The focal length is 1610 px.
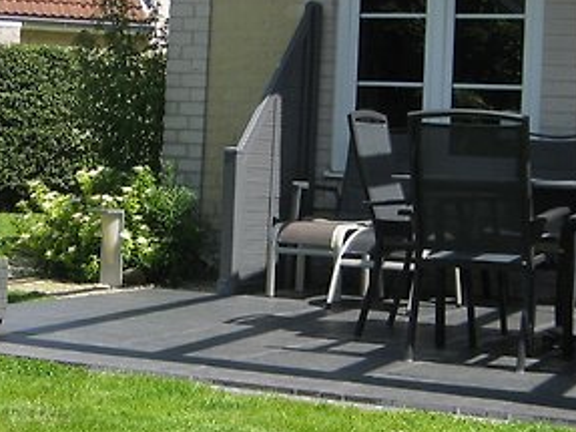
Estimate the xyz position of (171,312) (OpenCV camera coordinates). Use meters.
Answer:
(-0.76, 0.62, 10.41)

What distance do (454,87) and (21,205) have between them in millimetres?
3821

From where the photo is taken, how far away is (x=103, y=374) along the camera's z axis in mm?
7942

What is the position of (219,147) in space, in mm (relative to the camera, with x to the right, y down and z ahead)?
(-552, -552, 12976)

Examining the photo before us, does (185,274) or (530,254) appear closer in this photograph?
(530,254)

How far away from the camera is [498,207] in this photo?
832 cm

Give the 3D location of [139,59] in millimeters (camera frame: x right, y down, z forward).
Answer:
(-1246, -1315, 13404)

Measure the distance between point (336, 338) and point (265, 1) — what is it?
14.0 feet

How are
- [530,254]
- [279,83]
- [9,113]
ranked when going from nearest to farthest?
[530,254], [279,83], [9,113]

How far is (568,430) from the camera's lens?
6.96m

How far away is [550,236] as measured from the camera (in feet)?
30.2

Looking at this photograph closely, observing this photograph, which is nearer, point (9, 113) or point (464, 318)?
point (464, 318)

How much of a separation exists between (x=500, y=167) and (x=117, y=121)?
5.68 meters

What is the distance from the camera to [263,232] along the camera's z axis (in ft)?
38.8

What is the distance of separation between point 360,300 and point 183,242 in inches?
68.3

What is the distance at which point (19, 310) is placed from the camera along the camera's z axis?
10086 mm

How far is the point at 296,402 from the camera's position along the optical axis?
7.38 metres

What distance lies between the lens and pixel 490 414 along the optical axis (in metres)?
7.27

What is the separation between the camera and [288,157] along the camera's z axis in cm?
1219

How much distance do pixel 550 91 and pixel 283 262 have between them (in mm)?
2315

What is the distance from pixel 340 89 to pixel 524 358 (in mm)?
4513

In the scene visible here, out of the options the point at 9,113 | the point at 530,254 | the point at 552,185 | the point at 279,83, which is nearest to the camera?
the point at 530,254

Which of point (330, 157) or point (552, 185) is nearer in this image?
point (552, 185)
